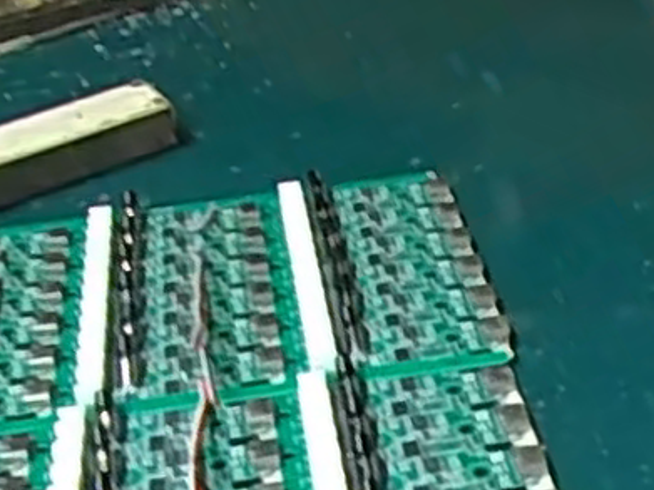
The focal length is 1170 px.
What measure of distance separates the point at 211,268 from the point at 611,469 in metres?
0.14

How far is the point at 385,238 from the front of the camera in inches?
14.60

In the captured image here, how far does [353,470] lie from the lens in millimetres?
281

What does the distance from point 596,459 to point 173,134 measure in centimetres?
21.5

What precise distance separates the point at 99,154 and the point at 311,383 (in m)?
0.15

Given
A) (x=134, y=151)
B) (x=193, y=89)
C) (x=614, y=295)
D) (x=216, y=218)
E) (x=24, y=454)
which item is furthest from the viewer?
(x=193, y=89)

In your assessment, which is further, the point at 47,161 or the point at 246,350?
the point at 47,161

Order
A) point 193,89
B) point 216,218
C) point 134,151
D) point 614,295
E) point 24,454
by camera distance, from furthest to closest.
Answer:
point 193,89
point 134,151
point 216,218
point 614,295
point 24,454

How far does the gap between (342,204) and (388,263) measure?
3.7 centimetres

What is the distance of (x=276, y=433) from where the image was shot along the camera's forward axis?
0.30 meters

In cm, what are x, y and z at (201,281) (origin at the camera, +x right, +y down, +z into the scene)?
(-3.8, 1.1, 36.0)

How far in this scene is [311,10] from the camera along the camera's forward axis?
0.58 meters

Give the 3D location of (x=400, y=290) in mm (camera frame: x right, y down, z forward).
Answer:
(22, 13, 346)

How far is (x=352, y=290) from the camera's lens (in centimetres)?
34.4

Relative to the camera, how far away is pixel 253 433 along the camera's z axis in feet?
0.98

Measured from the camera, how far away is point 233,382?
31.8 cm

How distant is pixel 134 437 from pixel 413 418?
7.2 cm

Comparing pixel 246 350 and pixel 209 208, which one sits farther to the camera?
pixel 209 208

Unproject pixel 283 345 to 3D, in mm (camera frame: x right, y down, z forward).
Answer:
(-12, 28, 328)

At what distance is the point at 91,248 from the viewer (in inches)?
14.70

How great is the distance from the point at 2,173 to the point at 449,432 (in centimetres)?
19.4

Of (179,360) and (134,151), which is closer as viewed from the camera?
(179,360)

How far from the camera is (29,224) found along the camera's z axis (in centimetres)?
39.4
